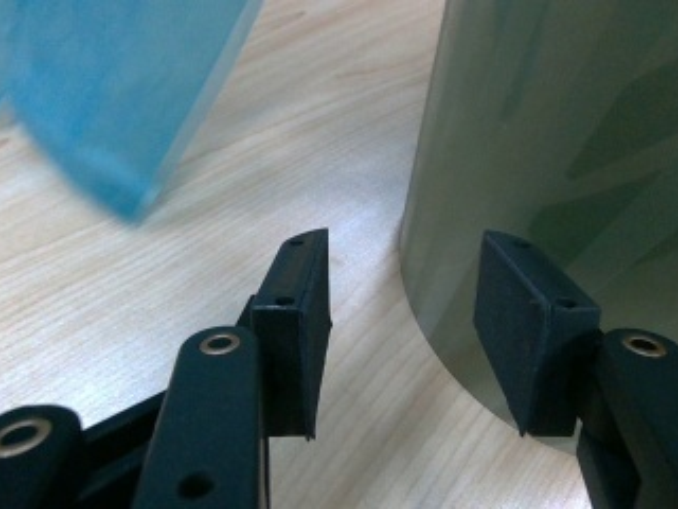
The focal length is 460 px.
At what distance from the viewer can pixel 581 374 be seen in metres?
0.075

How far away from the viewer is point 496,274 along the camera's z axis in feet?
0.309

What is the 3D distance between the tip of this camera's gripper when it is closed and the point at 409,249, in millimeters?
66

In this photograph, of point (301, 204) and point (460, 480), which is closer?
point (460, 480)

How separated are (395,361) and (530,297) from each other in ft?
0.338

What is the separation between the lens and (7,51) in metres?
0.217

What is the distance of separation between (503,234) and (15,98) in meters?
0.231

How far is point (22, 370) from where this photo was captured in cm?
16.2

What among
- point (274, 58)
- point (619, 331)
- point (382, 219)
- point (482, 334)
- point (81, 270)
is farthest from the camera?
point (274, 58)

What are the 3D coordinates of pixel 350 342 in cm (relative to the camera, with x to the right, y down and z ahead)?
(0.5, 3.4, 17.7)

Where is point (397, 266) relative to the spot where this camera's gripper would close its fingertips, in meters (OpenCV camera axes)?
(0.010, -0.003, 0.084)

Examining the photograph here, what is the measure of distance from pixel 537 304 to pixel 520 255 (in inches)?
0.66

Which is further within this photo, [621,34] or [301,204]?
[301,204]

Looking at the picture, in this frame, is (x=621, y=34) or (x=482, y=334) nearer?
(x=621, y=34)

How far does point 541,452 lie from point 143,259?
16.9 cm

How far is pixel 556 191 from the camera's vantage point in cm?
10.4

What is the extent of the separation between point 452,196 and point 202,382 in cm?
9.1

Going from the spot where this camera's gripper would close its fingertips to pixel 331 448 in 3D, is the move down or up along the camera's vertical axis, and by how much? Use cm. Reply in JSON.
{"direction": "down", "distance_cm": 5.9}

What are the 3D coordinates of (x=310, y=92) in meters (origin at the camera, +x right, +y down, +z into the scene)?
(-0.015, -0.087, 0.249)

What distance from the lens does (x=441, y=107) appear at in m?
0.128

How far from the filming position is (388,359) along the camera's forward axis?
0.175 meters

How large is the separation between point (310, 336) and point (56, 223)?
0.522 feet

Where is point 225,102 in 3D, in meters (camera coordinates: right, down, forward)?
(-0.058, -0.077, 0.238)

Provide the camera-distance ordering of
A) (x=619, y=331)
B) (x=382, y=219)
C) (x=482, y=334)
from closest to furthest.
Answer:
(x=619, y=331) → (x=482, y=334) → (x=382, y=219)

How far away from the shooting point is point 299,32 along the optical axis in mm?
275

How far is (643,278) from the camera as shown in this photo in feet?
0.314

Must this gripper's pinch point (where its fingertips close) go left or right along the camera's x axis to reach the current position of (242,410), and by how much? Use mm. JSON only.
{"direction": "left", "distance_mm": 28}
